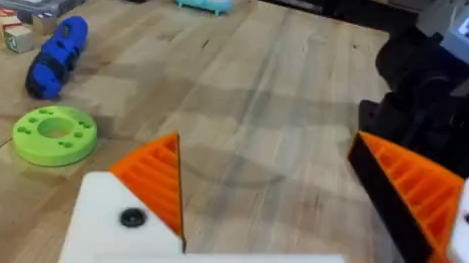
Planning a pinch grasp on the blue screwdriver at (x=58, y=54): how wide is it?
That'd be about 47 mm.
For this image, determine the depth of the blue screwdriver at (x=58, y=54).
Somewhere near 495 mm.
